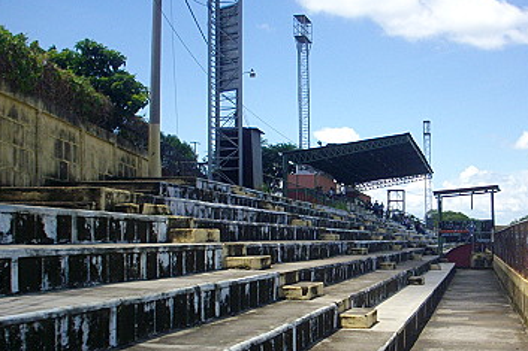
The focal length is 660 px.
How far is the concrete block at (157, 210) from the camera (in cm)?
745.3
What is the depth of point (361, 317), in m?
6.789
